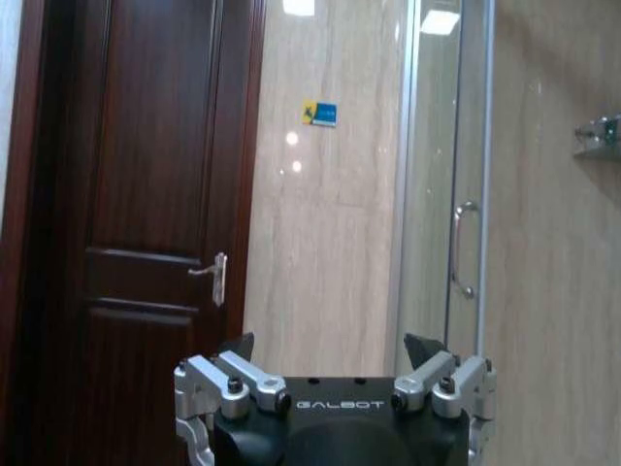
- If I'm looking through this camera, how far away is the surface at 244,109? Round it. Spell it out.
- One hundred seven centimetres.
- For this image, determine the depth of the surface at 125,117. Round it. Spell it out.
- One hundred sixteen centimetres.
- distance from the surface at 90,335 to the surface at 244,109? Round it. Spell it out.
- Eighty-one centimetres.
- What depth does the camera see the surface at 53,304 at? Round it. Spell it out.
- One hundred eleven centimetres.
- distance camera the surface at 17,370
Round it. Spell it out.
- One hundred two centimetres.
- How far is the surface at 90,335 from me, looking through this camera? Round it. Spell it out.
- One hundred eleven centimetres.
